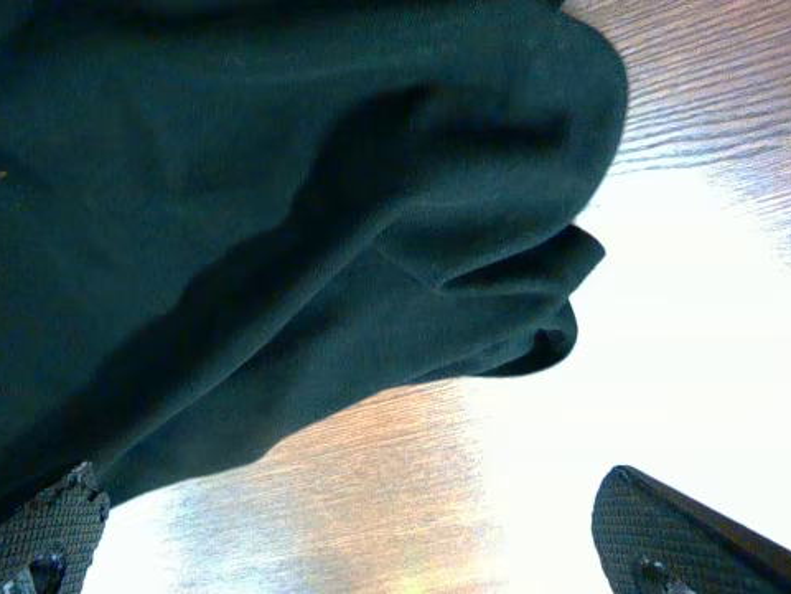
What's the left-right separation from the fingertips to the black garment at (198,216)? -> 0.070 m left.
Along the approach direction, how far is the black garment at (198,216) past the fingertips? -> 0.170 m.
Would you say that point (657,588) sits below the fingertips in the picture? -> Yes.
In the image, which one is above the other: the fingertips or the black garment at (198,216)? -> The black garment at (198,216).
